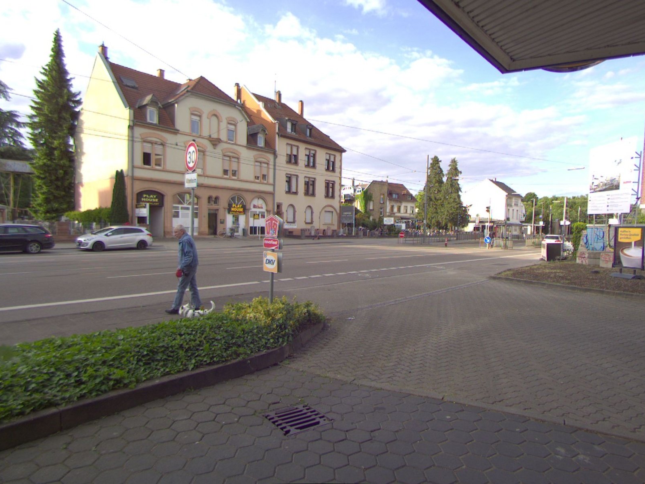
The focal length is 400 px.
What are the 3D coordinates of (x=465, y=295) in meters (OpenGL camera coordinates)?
(3.63, -1.30, -10.08)

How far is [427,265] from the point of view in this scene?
1837cm

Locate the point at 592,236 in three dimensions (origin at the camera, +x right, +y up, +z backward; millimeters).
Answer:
(14050, 277, -20574)

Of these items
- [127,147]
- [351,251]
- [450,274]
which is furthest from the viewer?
[127,147]

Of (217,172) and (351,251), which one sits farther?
(217,172)

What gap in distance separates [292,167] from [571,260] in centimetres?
3367

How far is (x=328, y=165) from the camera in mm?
52029

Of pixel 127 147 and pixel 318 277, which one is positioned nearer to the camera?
pixel 318 277

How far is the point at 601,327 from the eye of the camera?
642 cm

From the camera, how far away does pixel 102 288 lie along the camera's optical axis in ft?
33.7

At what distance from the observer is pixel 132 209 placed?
108 feet

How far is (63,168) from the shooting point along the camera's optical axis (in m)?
40.6

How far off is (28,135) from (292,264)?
36.1 meters

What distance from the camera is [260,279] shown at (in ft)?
41.1

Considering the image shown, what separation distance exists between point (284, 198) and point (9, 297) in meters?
38.0

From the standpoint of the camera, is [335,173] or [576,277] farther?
[335,173]

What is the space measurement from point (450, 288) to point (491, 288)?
1099 mm

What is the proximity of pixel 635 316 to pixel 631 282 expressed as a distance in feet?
12.5

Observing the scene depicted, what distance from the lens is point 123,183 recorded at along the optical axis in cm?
3255

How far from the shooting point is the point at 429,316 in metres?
7.64

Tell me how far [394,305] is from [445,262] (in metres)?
11.9

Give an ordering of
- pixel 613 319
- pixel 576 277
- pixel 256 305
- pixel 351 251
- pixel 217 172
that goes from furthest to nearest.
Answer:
pixel 217 172
pixel 351 251
pixel 576 277
pixel 613 319
pixel 256 305

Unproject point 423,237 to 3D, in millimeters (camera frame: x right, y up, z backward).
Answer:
(12023, 511, -47100)
